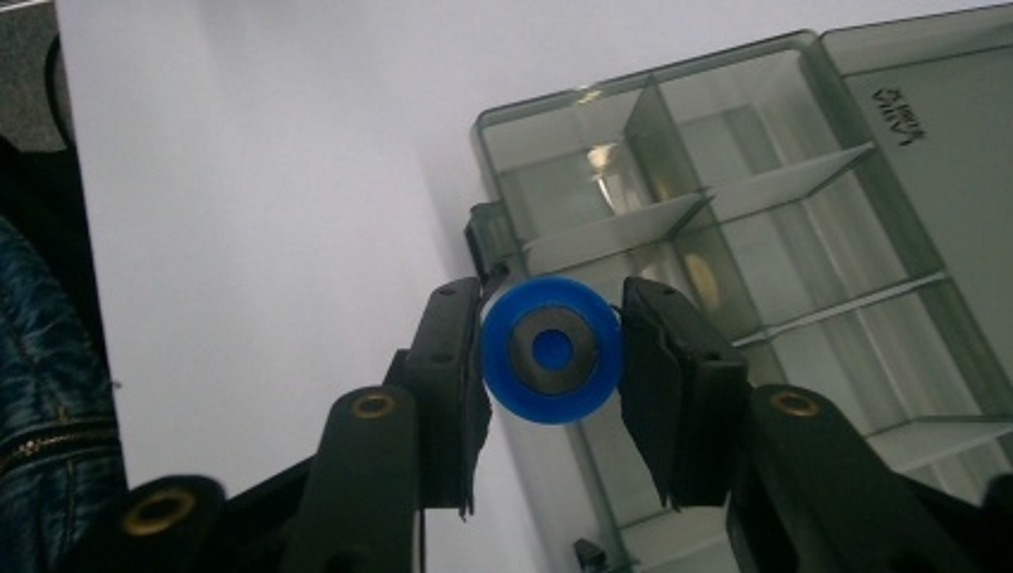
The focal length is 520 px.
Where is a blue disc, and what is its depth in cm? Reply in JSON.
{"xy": [553, 347], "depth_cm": 8.9}
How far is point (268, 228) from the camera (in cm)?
20.3
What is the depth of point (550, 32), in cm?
23.2
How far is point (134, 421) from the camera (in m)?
0.182
